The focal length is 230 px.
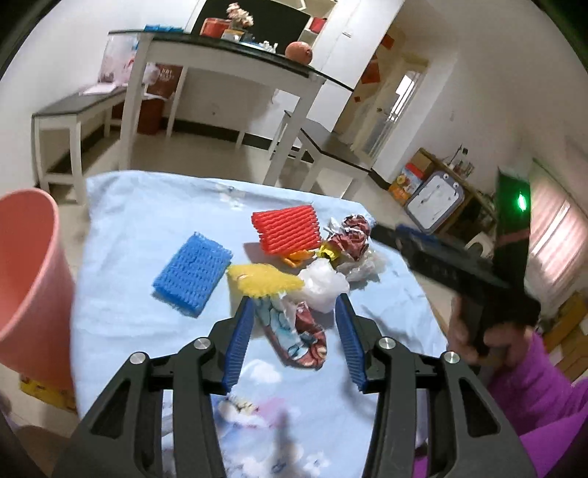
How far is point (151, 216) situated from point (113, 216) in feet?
0.177

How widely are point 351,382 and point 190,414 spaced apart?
20.1cm

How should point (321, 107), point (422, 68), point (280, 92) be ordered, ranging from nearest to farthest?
point (280, 92), point (321, 107), point (422, 68)

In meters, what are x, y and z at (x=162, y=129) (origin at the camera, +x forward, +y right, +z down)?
(1.452, -1.084, -0.920)

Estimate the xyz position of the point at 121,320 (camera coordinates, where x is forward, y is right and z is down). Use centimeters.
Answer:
(14.6, -15.2, 6.9)

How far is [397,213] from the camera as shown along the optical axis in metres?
2.259

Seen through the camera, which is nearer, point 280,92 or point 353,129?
point 280,92

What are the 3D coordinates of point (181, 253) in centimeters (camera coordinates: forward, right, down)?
(21.7, -11.9, 1.1)

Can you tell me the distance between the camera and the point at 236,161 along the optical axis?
153.2cm

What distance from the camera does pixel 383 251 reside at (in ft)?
1.333

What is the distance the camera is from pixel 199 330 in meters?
0.183

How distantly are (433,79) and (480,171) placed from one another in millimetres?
1958

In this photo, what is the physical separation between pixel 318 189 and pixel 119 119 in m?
1.708

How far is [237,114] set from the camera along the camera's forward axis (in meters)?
1.618

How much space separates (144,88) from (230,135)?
865mm

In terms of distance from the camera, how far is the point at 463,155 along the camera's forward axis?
2.424 m

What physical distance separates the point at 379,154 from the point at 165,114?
8.303 ft

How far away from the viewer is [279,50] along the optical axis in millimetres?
1110

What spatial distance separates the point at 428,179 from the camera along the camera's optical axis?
2.175 metres

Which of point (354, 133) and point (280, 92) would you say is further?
point (354, 133)

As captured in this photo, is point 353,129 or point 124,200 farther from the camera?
point 353,129

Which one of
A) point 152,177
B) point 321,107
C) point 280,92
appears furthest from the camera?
point 321,107

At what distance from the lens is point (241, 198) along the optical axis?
344 millimetres
